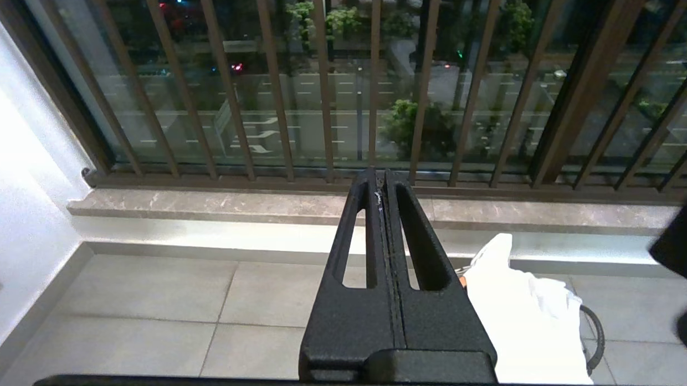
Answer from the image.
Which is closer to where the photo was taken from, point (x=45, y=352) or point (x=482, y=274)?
Point (x=482, y=274).
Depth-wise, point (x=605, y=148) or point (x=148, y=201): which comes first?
Point (x=605, y=148).
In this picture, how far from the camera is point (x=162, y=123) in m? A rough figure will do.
Roughly 1.07 m.
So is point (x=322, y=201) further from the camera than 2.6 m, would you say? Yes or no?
No.
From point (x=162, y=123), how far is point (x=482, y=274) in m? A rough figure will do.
Roughly 0.97 m.
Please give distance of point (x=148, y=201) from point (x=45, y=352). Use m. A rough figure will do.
Roughly 0.55 m.
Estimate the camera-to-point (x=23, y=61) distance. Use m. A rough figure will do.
Roughly 0.97 m.
